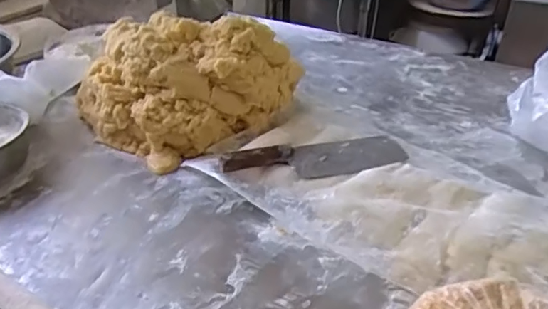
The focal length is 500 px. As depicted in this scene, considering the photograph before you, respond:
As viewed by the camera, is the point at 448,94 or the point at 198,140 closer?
the point at 198,140

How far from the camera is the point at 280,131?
0.84 metres

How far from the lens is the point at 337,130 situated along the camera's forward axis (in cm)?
86.6

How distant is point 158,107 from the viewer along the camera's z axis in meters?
0.82

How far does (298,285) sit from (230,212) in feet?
0.56

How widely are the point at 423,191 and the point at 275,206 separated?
216 millimetres

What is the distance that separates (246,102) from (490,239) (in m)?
0.45

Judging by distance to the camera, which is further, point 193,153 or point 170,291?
point 193,153

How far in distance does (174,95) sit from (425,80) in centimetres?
60.3

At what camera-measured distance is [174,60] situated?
838 millimetres

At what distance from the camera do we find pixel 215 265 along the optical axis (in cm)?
65.1

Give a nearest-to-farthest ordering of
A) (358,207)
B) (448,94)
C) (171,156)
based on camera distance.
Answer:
(358,207) → (171,156) → (448,94)

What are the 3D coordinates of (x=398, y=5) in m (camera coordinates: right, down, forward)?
(0.608, -0.725, 2.519)

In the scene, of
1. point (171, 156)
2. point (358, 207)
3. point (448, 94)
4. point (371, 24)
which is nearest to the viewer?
point (358, 207)

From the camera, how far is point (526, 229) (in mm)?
637

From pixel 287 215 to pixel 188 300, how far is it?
0.604 ft

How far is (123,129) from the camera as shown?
0.86m

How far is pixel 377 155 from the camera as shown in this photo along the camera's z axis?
2.654 ft

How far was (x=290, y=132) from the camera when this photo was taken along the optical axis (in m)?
0.83

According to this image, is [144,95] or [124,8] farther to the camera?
[124,8]

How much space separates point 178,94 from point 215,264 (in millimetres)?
318

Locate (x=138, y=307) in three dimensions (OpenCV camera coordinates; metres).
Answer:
(-0.167, 0.188, 0.594)

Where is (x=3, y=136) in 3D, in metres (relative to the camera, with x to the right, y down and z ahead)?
(-0.457, -0.030, 0.822)
